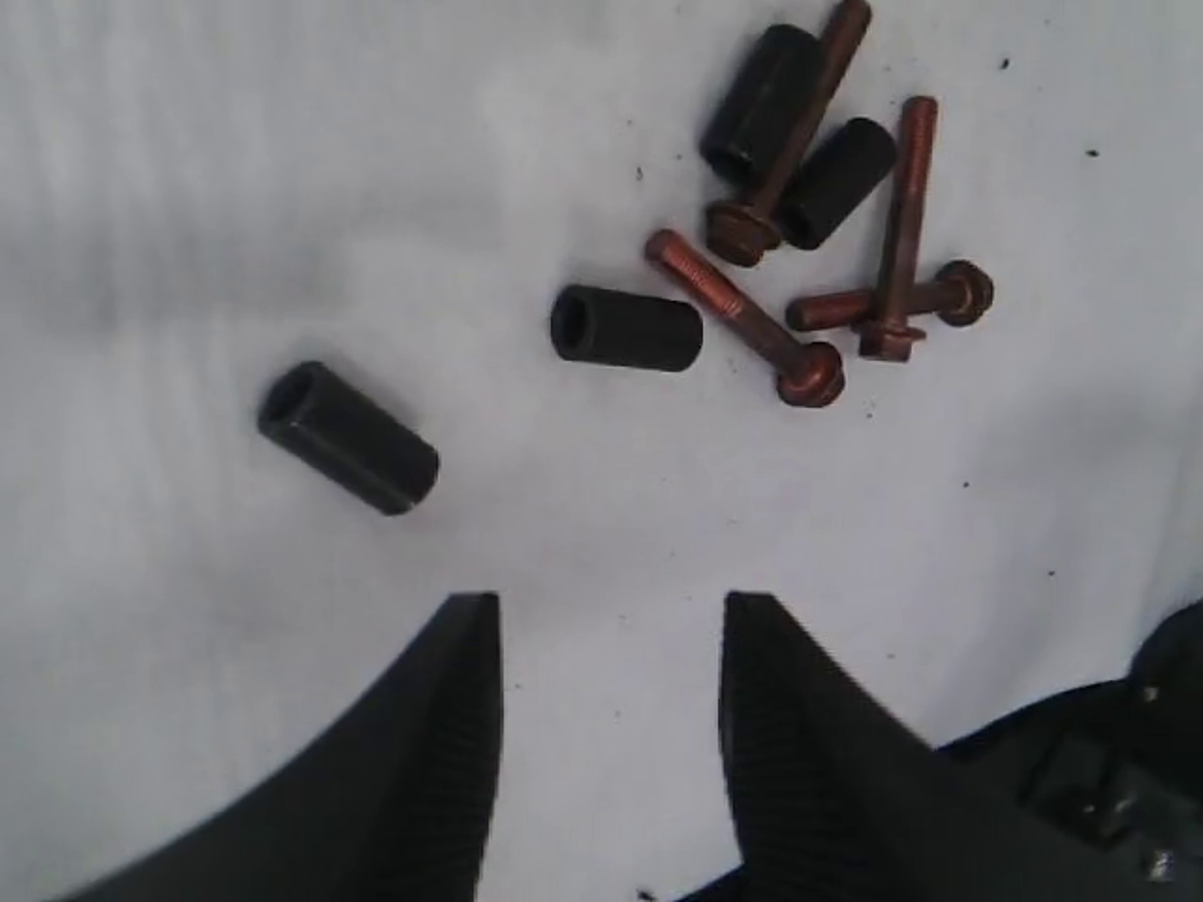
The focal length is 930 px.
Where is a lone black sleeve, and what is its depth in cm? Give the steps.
Position in the image: (350, 438)
Endpoints: (273, 387), (430, 491)
Apparent span = √((430 - 273)² + (491 - 387)²) = 188 px
Real span ≈ 3.7 cm
Distance from the camera = focal length · real span / apparent span = 930 · 3.7 / 188 = 18.3 cm
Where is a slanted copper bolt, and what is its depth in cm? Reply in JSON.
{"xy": [743, 316], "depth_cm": 23.6}
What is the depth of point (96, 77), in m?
0.153
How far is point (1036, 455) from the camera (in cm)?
35.2
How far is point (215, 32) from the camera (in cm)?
16.1
